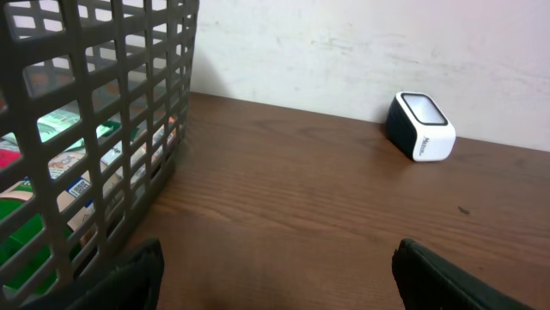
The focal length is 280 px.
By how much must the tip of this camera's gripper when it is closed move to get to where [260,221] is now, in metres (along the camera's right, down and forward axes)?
(-0.018, 0.042, 0.225)

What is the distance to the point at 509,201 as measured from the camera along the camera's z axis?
436 mm

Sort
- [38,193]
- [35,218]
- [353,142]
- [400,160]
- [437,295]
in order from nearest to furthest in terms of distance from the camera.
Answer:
[437,295]
[38,193]
[35,218]
[400,160]
[353,142]

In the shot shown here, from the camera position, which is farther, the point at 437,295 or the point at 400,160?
the point at 400,160

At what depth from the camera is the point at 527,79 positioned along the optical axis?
1.798 feet

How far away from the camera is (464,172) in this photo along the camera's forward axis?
490 mm

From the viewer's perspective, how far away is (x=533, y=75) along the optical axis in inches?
21.36

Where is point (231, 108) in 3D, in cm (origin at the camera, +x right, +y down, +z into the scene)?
(-9.2, -9.4, 56.3)

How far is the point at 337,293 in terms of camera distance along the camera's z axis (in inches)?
10.25

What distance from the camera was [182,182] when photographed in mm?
358

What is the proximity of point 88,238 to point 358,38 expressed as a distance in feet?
1.73

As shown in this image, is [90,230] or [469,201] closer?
[90,230]

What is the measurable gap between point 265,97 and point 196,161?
10.41 inches

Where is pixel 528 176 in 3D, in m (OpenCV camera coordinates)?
(0.469, 0.038, 0.516)

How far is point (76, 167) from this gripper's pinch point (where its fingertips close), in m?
0.13

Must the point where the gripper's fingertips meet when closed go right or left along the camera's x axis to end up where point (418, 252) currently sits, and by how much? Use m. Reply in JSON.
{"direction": "right", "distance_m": 0.042}

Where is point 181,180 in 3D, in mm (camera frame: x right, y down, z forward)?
(-124, 32, 361)

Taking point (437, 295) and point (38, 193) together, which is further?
point (38, 193)

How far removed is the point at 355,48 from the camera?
54.2 cm

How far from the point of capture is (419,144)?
1.567ft

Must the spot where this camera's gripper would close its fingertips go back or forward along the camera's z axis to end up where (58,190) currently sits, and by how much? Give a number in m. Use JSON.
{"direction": "forward", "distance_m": 0.048}

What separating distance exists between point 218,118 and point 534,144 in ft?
2.28

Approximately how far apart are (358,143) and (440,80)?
22.4 centimetres

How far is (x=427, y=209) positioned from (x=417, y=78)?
11.79 inches

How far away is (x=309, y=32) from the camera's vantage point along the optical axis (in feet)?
1.75

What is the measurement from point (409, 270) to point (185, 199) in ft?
0.95

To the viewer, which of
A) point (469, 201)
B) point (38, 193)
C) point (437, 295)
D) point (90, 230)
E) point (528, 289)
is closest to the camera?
point (437, 295)
